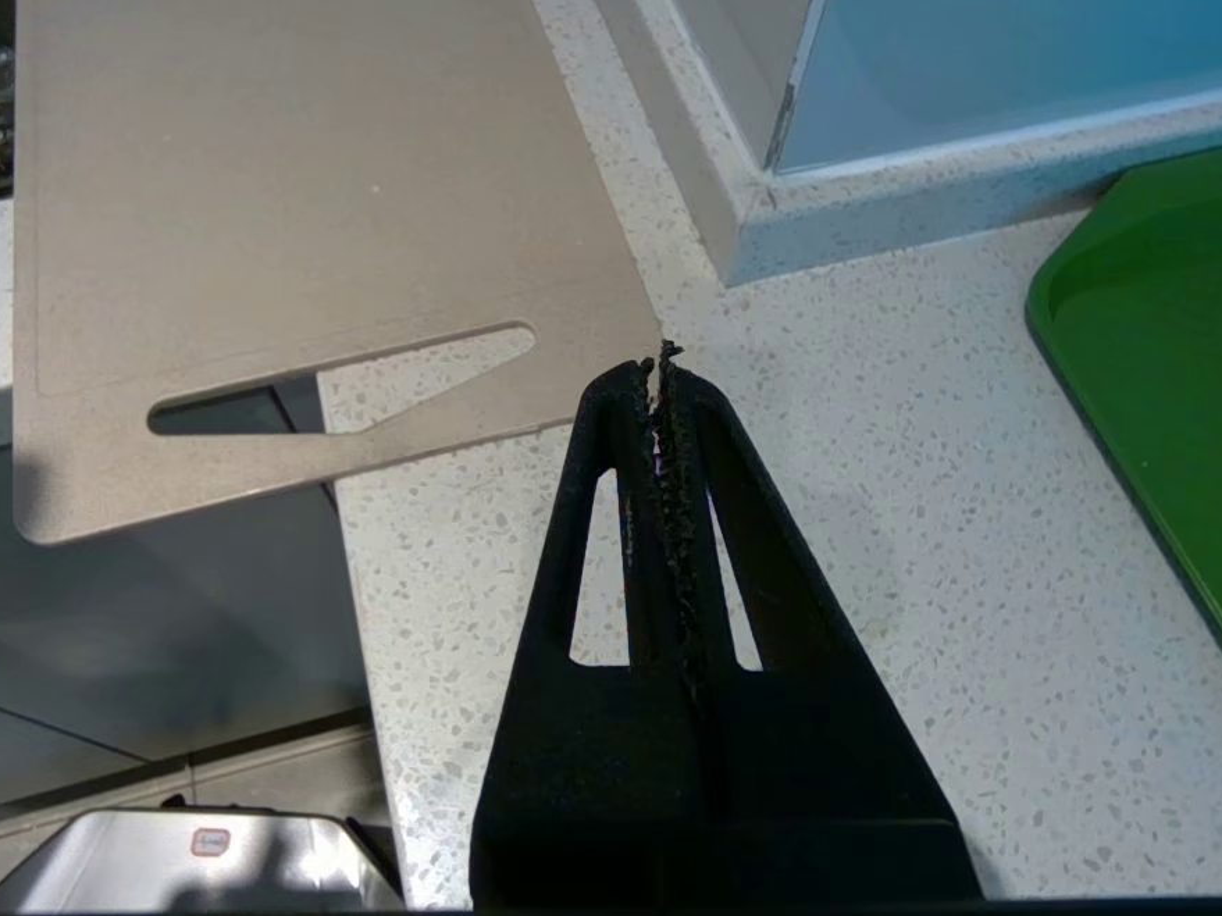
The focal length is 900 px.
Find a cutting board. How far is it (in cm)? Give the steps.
Position in the image: (313, 202)
Opposite edges: (15, 232), (622, 232)
Apparent size = 622 − 15 = 607 px
Actual size ≈ 26.2 cm
Depth = focal length × actual size ÷ apparent size = 900 × 26.2 ÷ 607 = 38.8 cm
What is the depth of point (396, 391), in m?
0.355
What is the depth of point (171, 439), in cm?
34.1
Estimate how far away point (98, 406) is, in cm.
34.8
